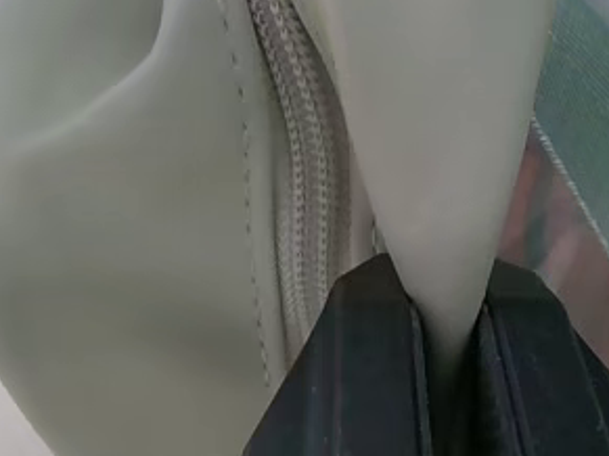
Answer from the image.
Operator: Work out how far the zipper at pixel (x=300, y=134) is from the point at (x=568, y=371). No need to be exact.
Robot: 42 mm.
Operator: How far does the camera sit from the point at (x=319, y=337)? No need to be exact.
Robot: 75 mm.
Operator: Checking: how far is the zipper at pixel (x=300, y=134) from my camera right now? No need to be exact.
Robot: 96 mm.
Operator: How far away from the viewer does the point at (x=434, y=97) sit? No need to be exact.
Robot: 79 mm.
